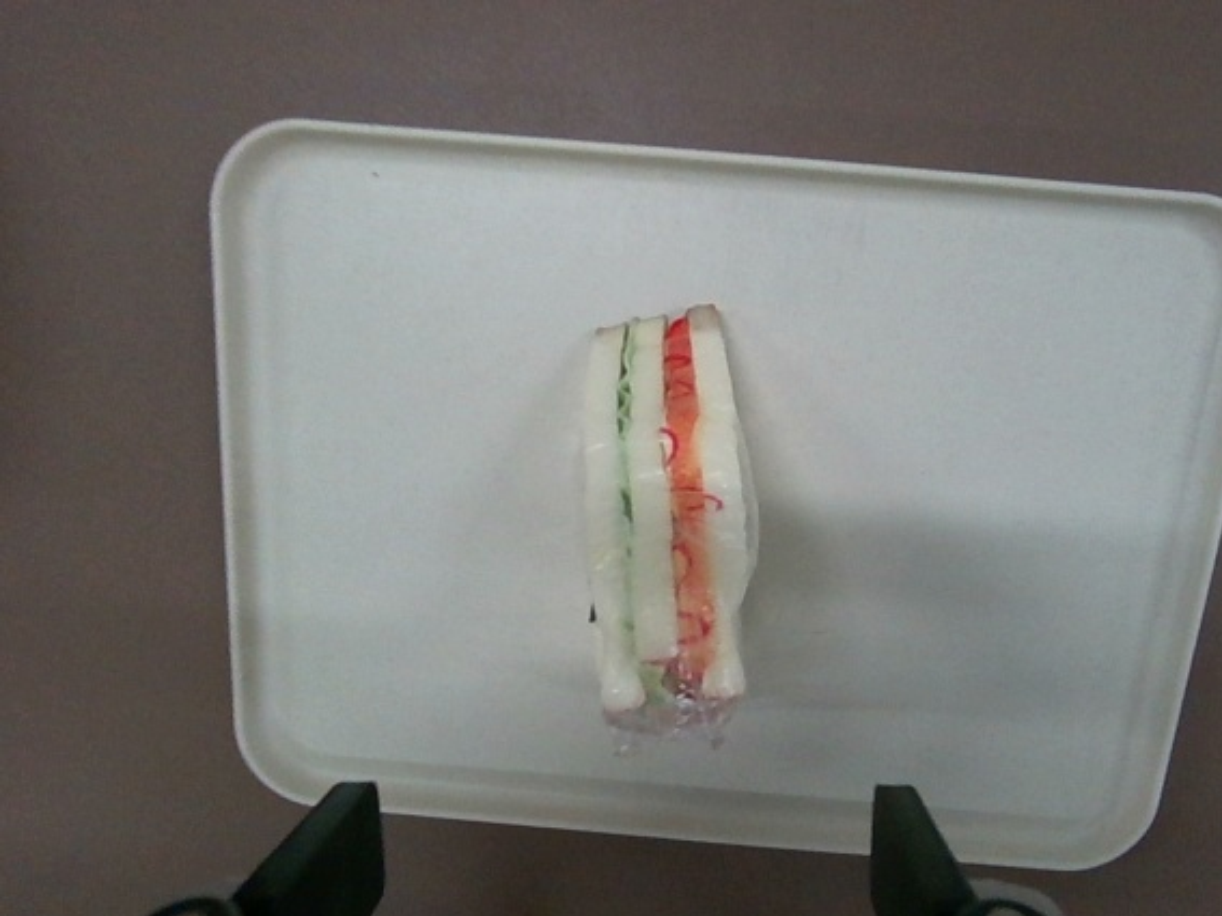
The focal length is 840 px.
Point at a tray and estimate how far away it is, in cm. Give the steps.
Position in the image: (992, 498)
Endpoints: (221, 455), (1218, 541)
Apparent span = √((1218 - 221)² + (541 - 455)²) = 1001 px
True span ≈ 38.3 cm
Depth = focal length · true span / apparent span = 840 · 38.3 / 1001 = 32.1 cm
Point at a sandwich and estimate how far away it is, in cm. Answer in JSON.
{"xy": [673, 518], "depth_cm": 25.5}
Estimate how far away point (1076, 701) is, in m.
0.34
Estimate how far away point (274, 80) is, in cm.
29.5
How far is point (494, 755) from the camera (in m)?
0.35
